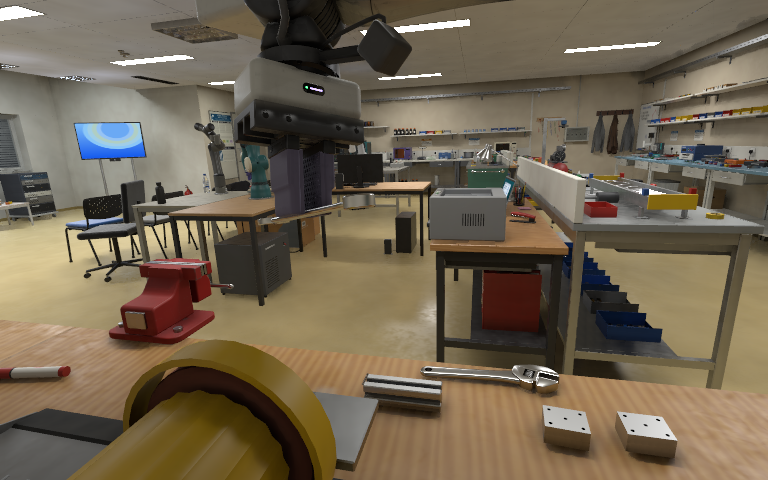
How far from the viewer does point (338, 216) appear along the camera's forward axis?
683.0cm

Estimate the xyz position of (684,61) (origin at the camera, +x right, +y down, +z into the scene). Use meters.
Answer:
(4.929, -2.928, 6.299)

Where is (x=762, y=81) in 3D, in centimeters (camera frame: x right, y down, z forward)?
(418.8, -175.4, 424.9)

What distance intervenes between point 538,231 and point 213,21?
1.78m

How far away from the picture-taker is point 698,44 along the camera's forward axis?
567.7 cm

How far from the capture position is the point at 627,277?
11.225ft

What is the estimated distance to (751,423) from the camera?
1.609 ft

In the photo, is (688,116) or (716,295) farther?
(688,116)

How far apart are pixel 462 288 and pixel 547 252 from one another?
160.9 cm

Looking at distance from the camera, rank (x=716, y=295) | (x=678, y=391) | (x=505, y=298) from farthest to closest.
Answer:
(x=716, y=295) > (x=505, y=298) > (x=678, y=391)

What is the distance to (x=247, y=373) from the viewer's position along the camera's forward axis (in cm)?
26.9

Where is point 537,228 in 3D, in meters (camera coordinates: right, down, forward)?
(0.836, -0.063, 2.092)

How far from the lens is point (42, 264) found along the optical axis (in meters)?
4.48

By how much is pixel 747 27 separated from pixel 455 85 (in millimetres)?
4916

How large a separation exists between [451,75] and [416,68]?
1.15 m

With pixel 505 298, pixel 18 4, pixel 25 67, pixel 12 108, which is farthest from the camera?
pixel 12 108

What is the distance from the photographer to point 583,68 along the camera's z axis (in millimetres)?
7314

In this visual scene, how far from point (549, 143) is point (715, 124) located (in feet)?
10.77

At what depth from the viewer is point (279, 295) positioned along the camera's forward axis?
10.775ft

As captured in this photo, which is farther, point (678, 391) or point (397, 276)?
point (397, 276)

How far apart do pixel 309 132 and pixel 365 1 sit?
11.1 cm

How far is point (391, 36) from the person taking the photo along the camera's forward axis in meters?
0.24

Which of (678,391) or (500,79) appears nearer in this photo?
(678,391)
